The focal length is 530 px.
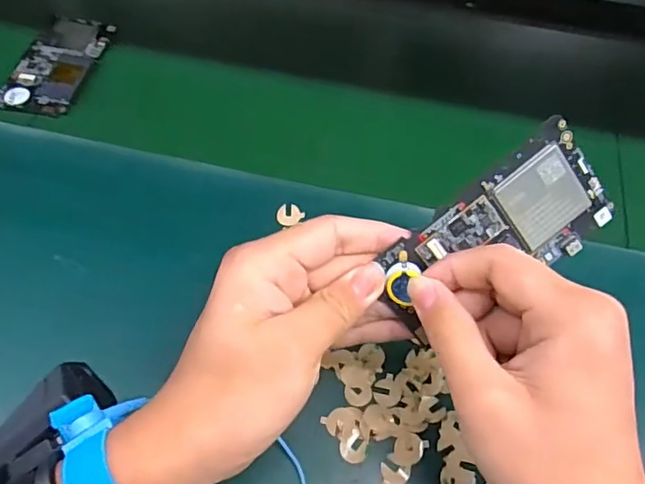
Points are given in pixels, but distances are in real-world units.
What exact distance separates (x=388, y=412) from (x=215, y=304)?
0.147 metres

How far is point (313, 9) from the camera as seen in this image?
95.2cm

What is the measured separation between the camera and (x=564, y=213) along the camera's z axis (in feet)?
0.879

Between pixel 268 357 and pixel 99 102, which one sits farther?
pixel 99 102

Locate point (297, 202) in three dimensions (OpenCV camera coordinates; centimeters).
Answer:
(-1.9, -3.0, 40.3)

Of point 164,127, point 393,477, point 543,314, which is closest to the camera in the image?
point 543,314

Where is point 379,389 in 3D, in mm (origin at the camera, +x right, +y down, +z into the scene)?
(37, 94, 334)

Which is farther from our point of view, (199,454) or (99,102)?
(99,102)

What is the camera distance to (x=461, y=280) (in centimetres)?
24.4

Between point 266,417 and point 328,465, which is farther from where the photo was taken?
point 328,465

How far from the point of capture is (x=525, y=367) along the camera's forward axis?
21.1 cm

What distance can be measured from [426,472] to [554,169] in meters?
0.188

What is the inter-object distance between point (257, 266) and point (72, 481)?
119mm

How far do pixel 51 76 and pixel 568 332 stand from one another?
0.474 m

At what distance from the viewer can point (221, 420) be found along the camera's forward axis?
0.715 feet

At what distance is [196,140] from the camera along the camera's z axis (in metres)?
0.625

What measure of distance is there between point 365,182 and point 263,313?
1.696 ft

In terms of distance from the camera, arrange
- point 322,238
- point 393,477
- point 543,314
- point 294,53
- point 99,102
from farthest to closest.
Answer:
point 294,53, point 99,102, point 393,477, point 322,238, point 543,314

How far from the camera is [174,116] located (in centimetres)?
60.2

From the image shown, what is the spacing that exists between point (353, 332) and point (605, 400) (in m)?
0.127

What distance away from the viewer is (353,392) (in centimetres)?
33.1

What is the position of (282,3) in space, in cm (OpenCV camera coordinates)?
(-7.0, -42.1, 93.7)

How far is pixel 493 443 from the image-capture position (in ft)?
0.675
